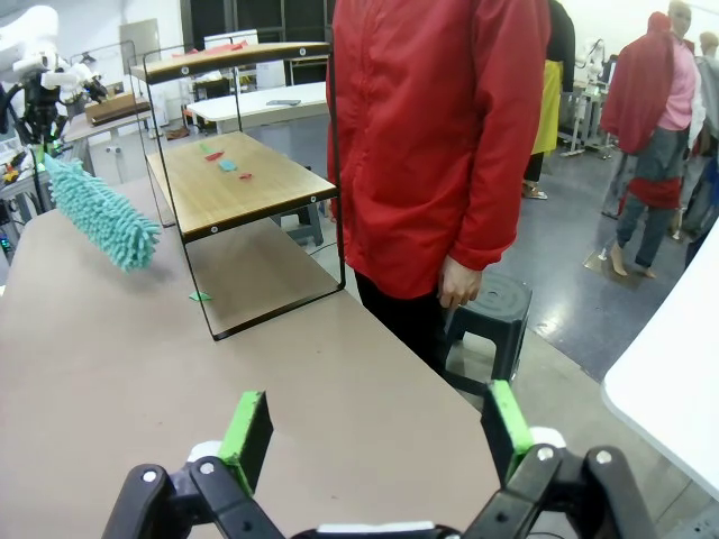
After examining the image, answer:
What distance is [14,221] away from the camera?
1.78 m

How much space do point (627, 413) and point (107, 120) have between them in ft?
8.49

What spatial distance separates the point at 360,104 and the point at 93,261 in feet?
1.94

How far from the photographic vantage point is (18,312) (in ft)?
1.82

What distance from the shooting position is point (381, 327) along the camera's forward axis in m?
0.53

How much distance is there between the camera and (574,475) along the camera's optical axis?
0.09m

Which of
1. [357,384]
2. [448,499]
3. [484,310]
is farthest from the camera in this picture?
[484,310]

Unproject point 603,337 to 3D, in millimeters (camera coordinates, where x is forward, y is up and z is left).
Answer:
(1623, -265, -1126)

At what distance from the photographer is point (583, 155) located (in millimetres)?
3799

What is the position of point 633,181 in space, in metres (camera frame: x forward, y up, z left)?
(1.767, 0.525, -1.453)

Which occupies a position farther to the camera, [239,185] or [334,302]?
[334,302]

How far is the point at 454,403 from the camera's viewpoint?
0.43m

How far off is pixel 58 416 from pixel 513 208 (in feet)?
2.31

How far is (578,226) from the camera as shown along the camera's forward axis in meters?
2.47

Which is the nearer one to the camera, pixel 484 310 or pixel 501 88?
pixel 501 88

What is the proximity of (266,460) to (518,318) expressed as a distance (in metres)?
0.99

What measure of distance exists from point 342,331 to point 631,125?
1.92 m

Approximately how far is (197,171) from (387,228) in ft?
1.06

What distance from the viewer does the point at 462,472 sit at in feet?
1.17

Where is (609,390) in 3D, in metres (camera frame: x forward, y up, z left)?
(0.424, -0.137, -0.310)

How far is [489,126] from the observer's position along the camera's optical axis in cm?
52.5

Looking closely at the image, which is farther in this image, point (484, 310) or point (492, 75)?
point (484, 310)

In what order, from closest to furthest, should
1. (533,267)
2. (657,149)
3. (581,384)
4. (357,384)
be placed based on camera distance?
(357,384)
(581,384)
(657,149)
(533,267)
